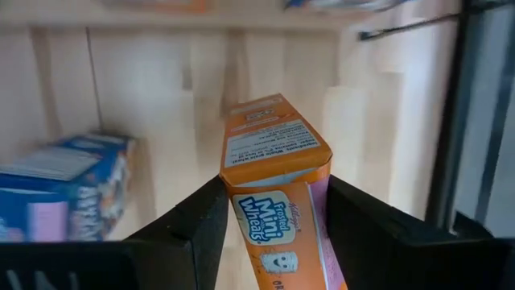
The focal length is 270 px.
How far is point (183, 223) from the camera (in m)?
0.07
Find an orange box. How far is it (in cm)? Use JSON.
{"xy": [276, 156], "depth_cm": 9.2}
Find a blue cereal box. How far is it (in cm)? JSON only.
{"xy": [63, 185], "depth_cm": 14.0}
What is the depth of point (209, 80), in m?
0.25
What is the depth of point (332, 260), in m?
0.10
